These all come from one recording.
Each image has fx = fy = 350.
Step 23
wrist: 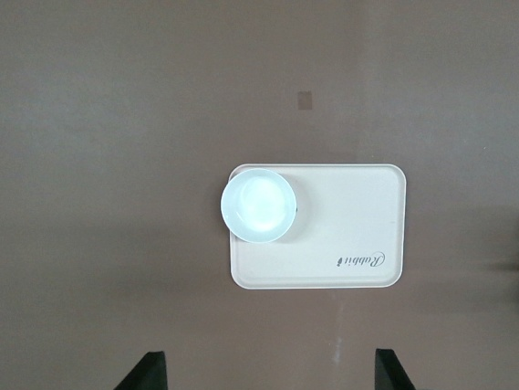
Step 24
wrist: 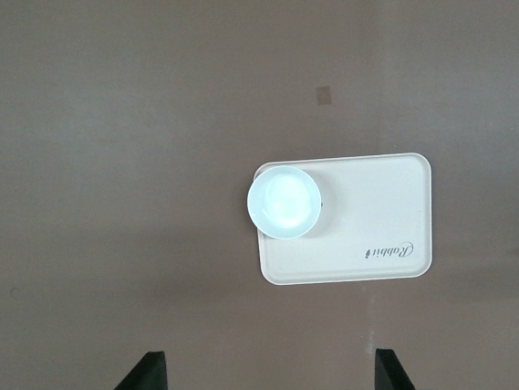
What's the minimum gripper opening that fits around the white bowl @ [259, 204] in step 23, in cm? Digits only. 12.0
